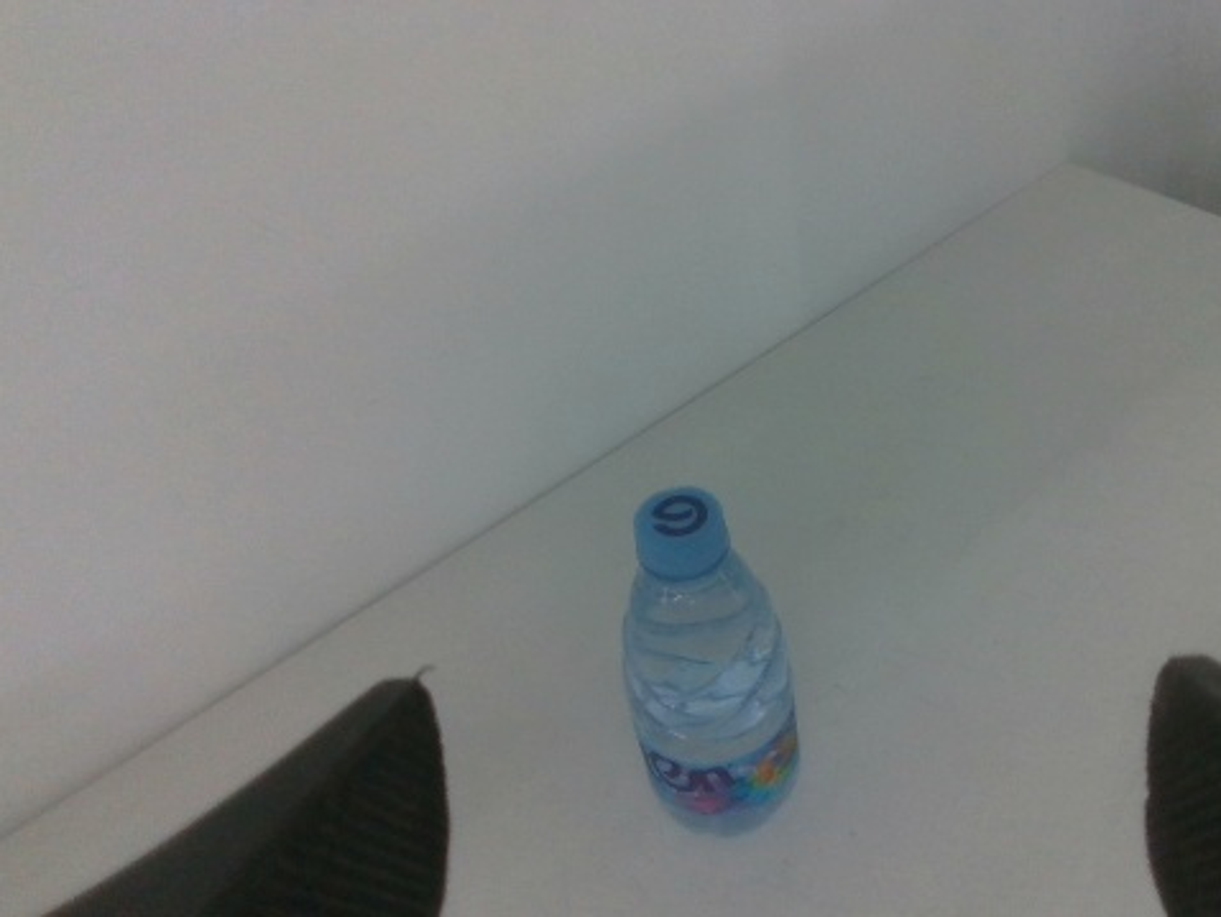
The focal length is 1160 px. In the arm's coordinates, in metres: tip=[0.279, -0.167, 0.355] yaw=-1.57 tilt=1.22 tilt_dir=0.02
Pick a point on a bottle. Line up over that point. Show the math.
Bottle: pixel (708, 662)
Where the gripper would land: below the image
Error right in the image ≈ -0.033 m
Error up in the image ≈ 0.191 m
Image right, in the arm's axes = (cos(yaw), sin(yaw)) = (cos(-1.57), sin(-1.57)) = (0.001, -1.000)
Image up, in the arm's axes = (-sin(yaw), cos(yaw)) = (1.000, 0.001)
Move = error right × image right + error up × image up = -0.033 × (0.001, -1.000) + 0.191 × (1.000, 0.001) = (0.191, 0.033) m
New position = tip + move = (0.279, -0.167) + (0.191, 0.033) = (0.470, -0.134) m
Length of the move = √(0.191² + 0.033²) = 0.194 m
Already lined up (within 0.02 m)? 0.194 ≥ 0.02, so no
